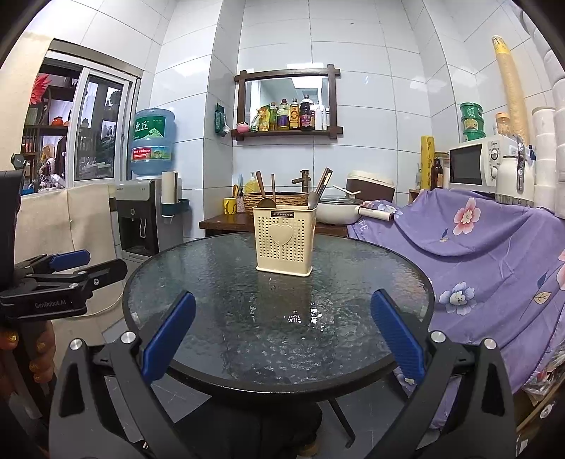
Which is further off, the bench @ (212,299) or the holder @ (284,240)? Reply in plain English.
Seen from the camera, of the bench @ (212,299) and the holder @ (284,240) the further one is the holder.
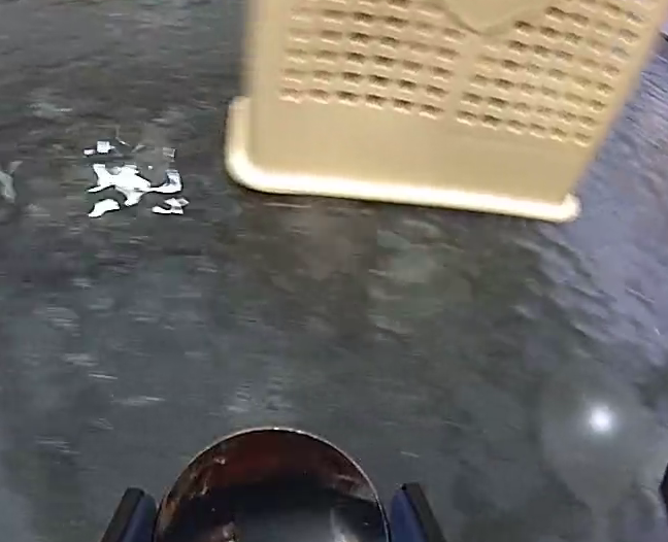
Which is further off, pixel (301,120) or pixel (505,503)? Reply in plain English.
Seen from the camera, of pixel (301,120) and pixel (505,503) the further one is pixel (301,120).
